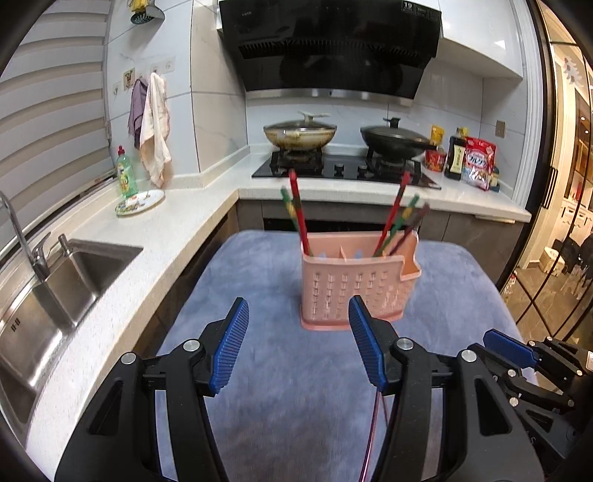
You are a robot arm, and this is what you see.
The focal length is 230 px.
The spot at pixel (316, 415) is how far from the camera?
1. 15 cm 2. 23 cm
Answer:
2
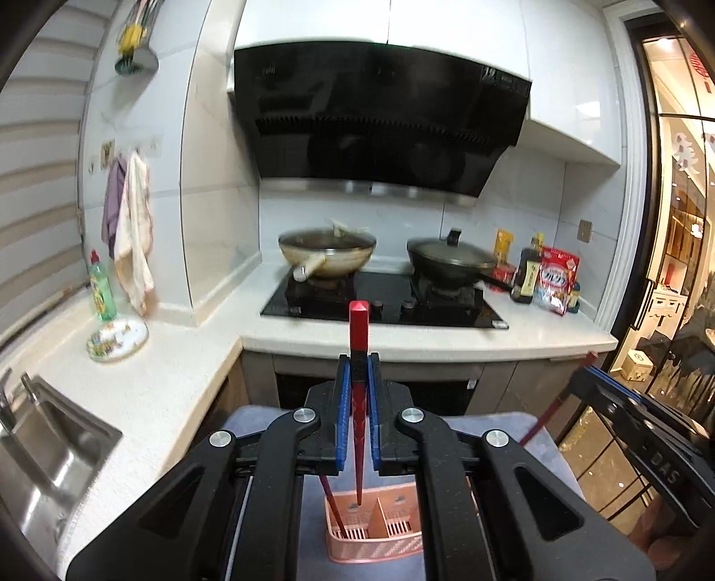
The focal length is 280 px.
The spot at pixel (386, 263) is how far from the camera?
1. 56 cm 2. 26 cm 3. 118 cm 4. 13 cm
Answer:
3
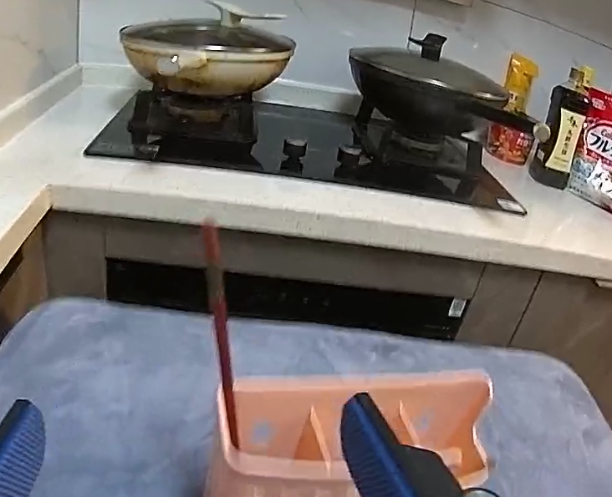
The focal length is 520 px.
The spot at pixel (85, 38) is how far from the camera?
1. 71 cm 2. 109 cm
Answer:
2
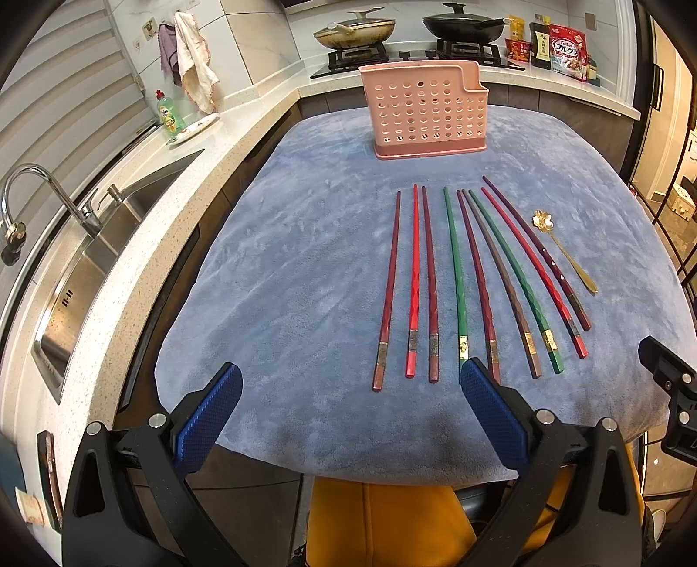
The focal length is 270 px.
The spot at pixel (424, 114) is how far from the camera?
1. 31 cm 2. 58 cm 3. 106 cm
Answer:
1
